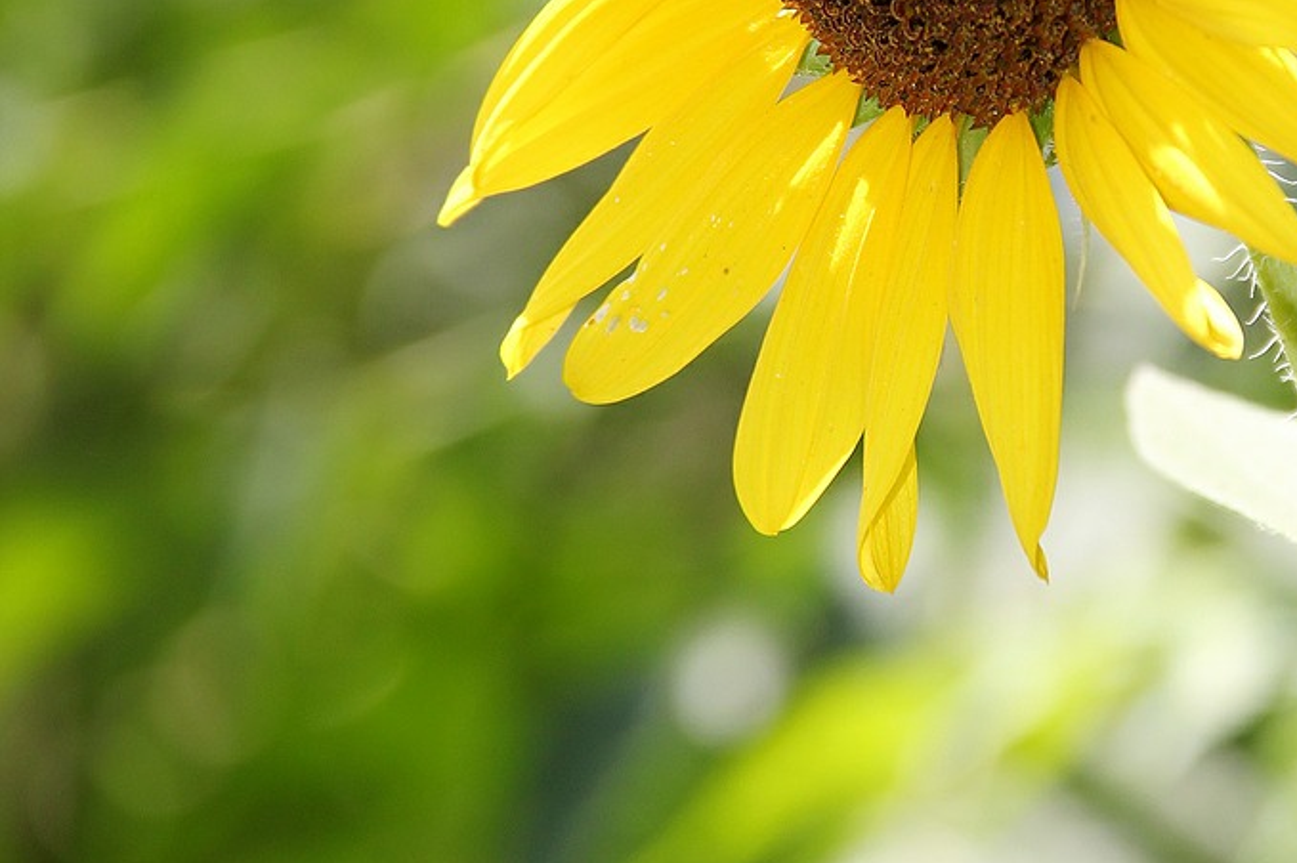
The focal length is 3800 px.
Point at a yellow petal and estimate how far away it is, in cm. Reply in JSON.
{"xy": [1011, 319], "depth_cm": 25.6}
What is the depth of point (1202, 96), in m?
0.245
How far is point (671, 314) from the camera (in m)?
0.270
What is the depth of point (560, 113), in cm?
26.7
